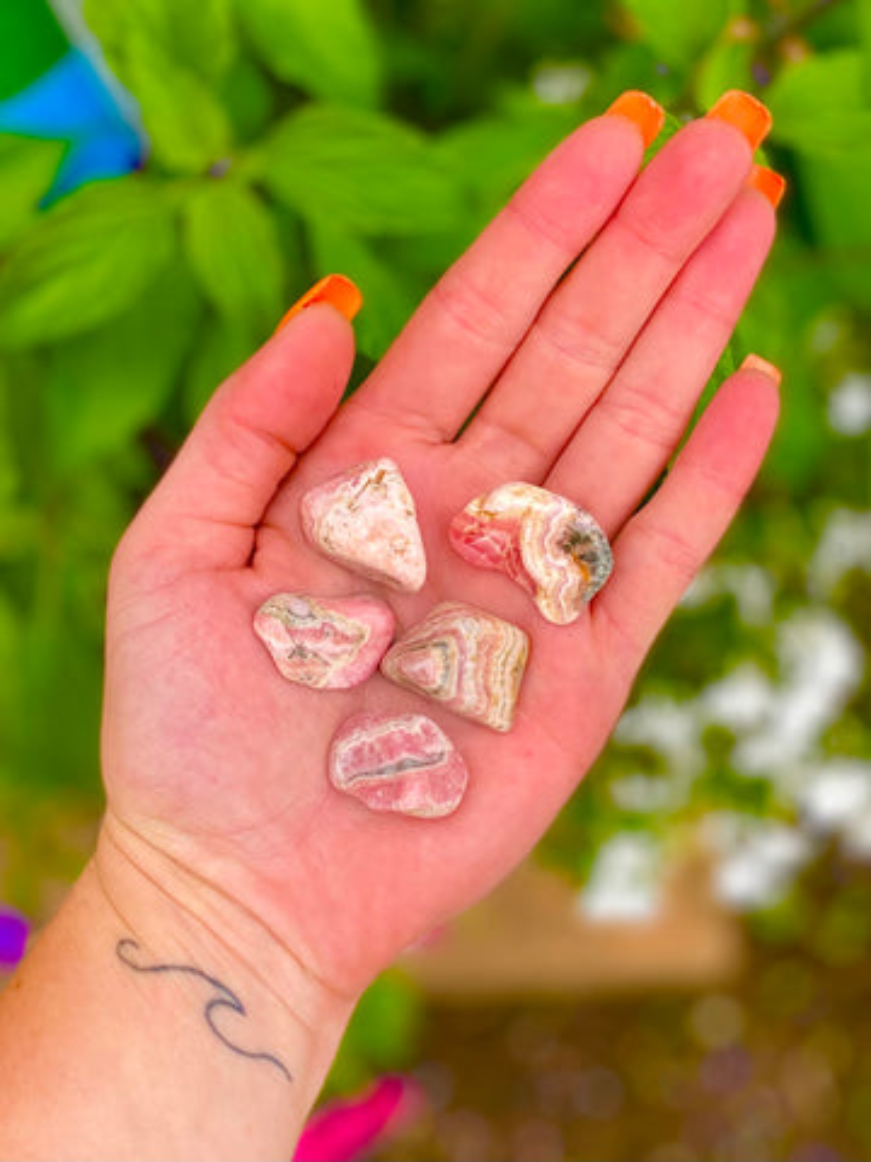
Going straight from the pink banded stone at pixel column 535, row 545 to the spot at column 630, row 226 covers 6 centimetres.
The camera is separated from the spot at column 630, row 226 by 38 centimetres.
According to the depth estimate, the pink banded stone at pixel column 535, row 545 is 38 centimetres from the camera.
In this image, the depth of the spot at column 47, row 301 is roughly 37 centimetres.
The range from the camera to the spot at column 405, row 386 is 39 centimetres.
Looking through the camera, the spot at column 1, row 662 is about 43 centimetres away.
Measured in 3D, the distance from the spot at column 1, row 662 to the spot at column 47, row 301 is 9 centimetres.
